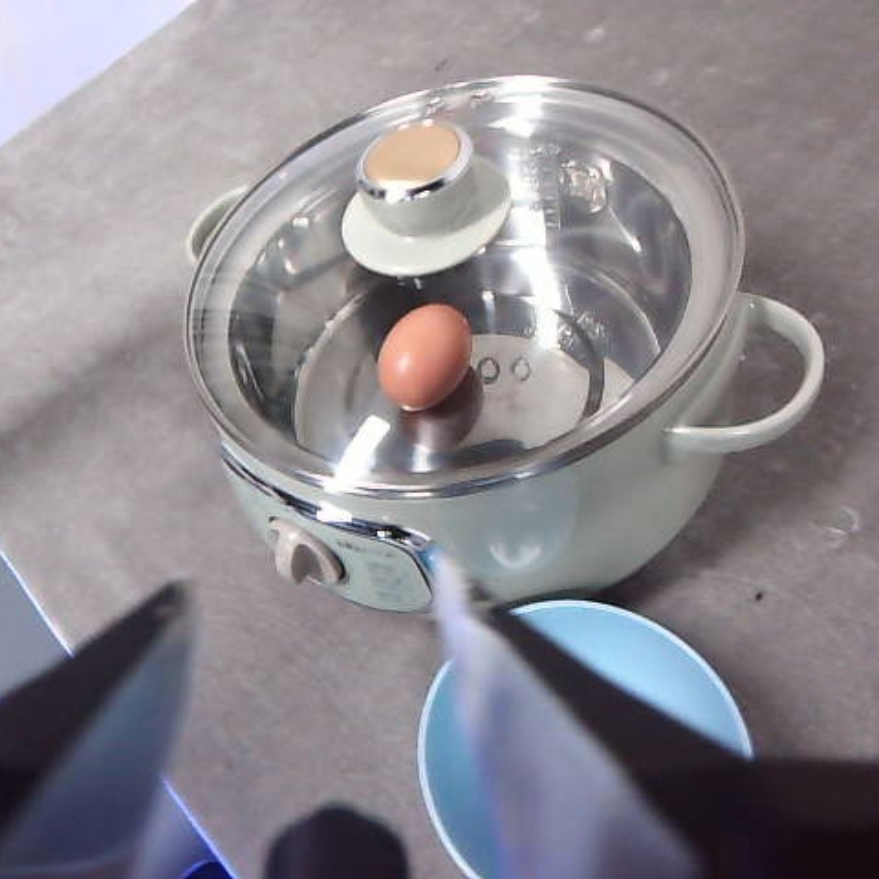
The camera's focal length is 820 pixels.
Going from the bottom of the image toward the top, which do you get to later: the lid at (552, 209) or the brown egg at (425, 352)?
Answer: the lid
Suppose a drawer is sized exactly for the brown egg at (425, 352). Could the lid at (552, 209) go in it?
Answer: no
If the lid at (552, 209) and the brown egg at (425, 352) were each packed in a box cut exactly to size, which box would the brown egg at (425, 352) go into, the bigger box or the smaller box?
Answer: the smaller box
